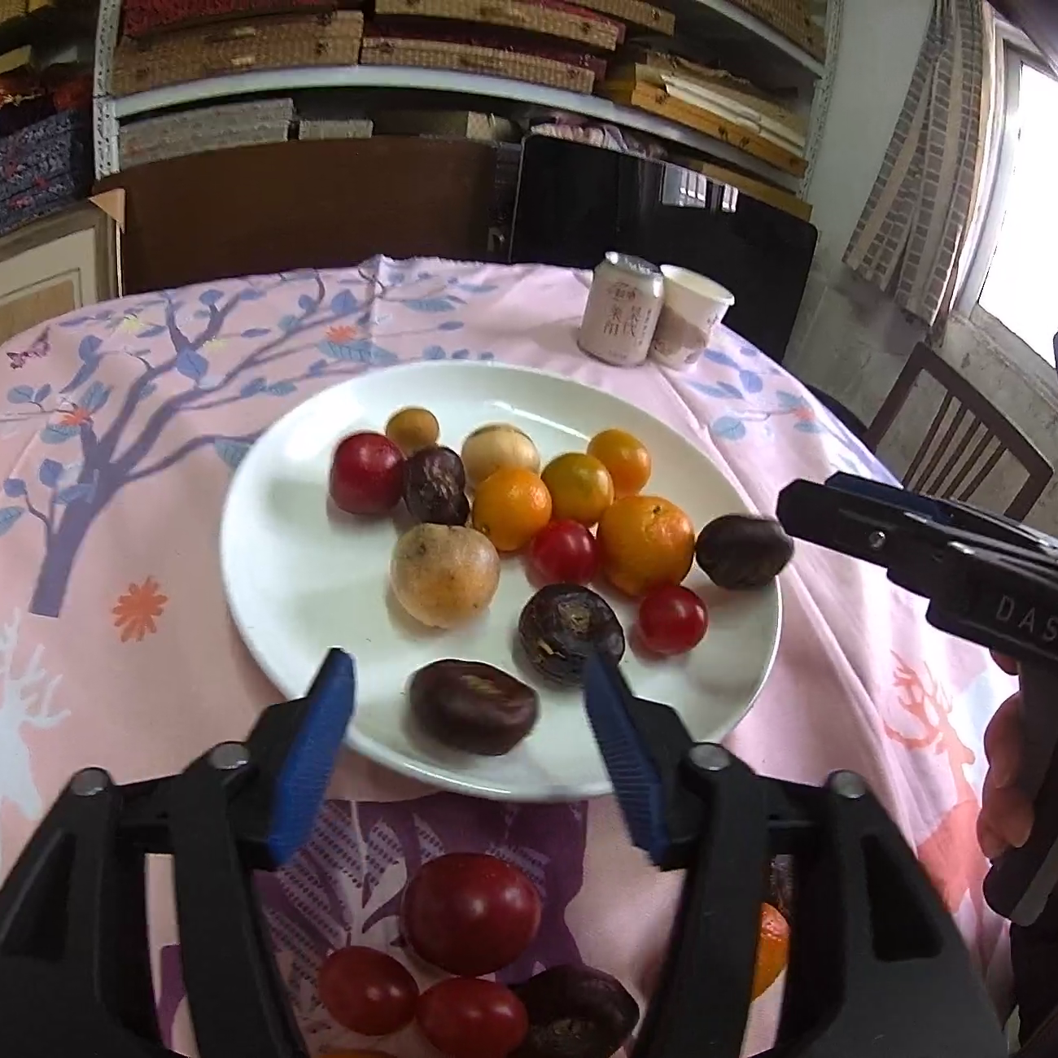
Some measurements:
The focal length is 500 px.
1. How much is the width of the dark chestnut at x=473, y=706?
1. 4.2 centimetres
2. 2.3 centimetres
1. 4.2 centimetres
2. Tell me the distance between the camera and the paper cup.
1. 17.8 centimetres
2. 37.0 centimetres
2. 37.0 centimetres
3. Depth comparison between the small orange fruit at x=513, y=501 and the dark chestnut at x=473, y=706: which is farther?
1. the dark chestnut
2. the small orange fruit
2. the small orange fruit
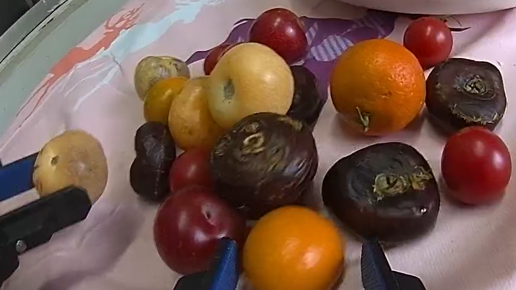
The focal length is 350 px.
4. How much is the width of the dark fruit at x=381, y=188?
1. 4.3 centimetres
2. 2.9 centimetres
1. 4.3 centimetres
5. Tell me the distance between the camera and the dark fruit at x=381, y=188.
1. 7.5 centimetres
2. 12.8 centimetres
2. 12.8 centimetres
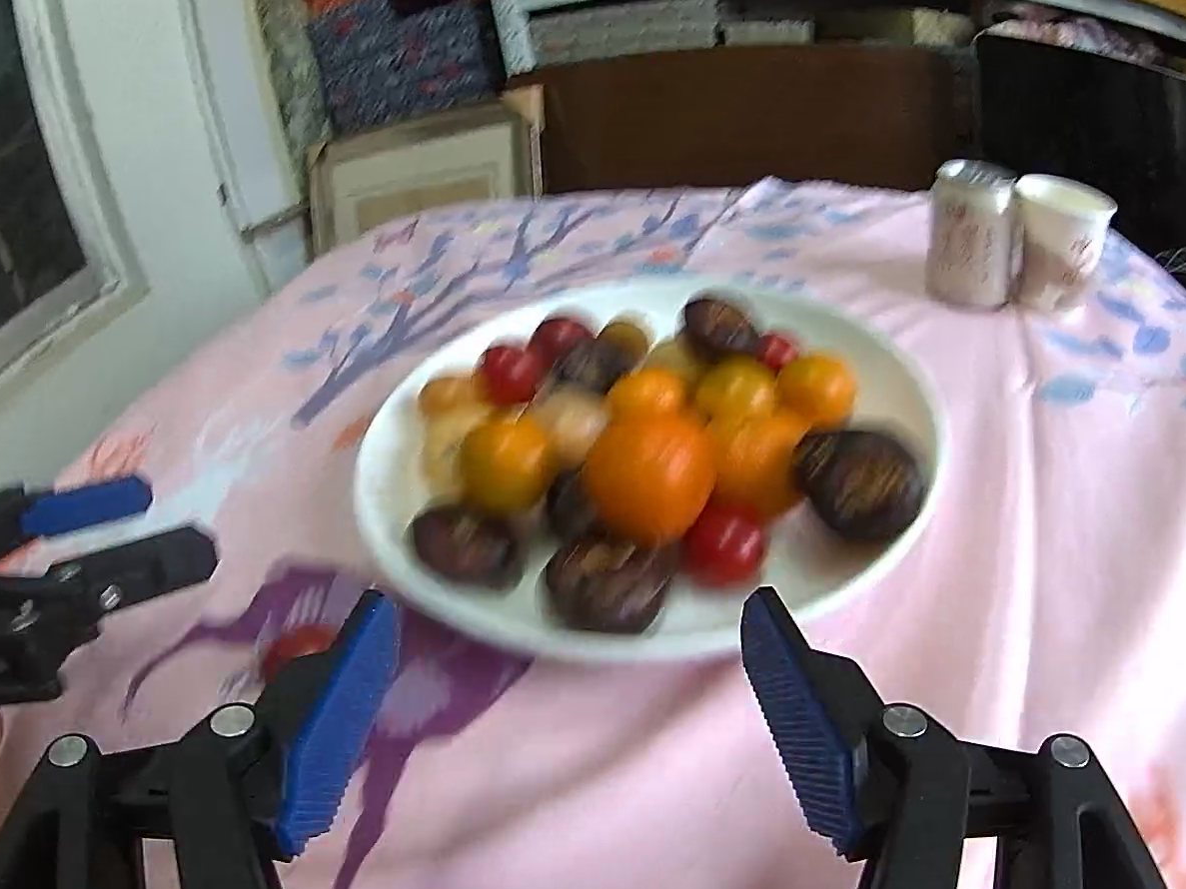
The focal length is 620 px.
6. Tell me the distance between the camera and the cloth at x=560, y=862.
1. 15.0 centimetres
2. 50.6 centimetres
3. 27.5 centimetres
1. 15.0 centimetres
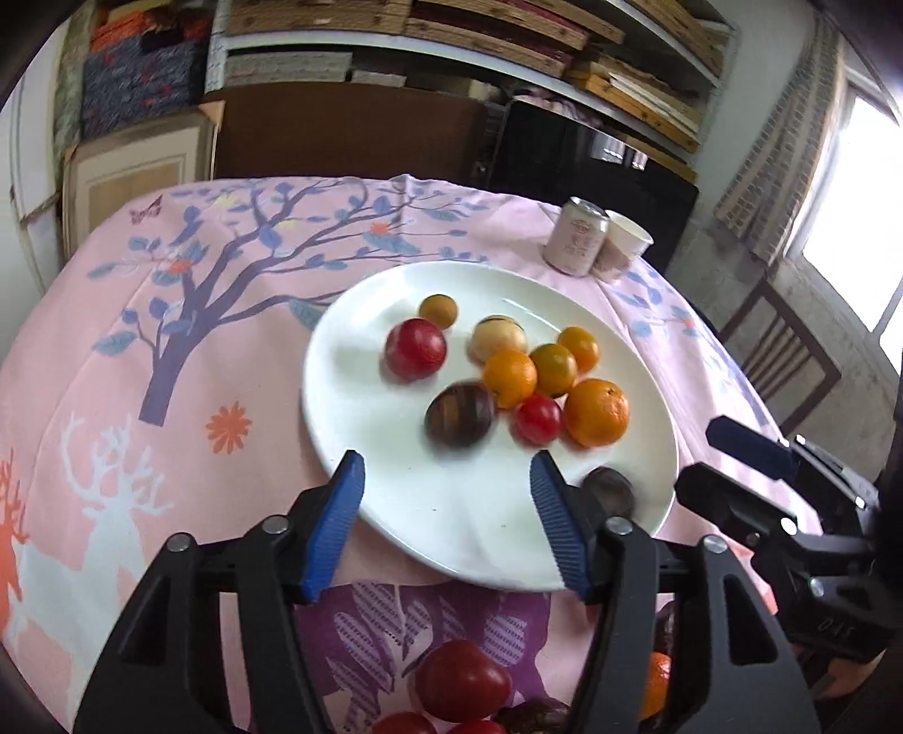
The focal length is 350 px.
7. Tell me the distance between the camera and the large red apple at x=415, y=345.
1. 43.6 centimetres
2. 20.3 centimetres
2. 20.3 centimetres
